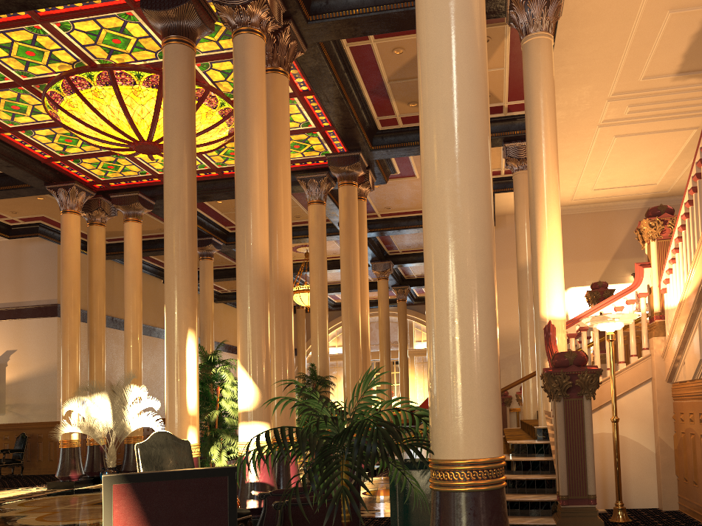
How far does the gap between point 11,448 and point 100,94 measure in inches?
427

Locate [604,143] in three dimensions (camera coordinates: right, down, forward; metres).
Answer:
(5.01, -2.35, 13.00)

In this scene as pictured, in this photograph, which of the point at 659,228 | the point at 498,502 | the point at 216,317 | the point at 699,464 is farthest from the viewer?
the point at 216,317

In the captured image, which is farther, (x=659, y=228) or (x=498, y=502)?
(x=659, y=228)

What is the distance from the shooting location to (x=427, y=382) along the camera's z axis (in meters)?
27.7

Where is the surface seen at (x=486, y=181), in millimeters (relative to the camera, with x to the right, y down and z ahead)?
(646, -383, 3146)

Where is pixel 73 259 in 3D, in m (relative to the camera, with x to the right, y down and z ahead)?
(-5.39, -0.02, 13.13)

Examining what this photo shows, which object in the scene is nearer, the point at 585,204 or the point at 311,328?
the point at 311,328

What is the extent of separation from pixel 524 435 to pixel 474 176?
18.8 ft

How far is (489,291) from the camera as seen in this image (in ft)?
9.87

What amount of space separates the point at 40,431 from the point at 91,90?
400 inches

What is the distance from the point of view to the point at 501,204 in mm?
16538

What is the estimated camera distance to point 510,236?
17.2m

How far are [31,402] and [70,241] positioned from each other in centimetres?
590

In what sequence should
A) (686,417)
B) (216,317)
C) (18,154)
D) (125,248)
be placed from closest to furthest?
(686,417) < (18,154) < (125,248) < (216,317)

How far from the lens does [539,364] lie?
22.7 feet

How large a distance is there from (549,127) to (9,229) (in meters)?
14.3

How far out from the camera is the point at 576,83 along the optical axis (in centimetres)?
1074

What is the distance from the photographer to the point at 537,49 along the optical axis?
7.67 meters

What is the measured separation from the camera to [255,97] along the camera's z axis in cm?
743

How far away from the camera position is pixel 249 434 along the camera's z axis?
6563 mm

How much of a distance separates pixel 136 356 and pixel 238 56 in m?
7.72

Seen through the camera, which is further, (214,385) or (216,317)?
(216,317)
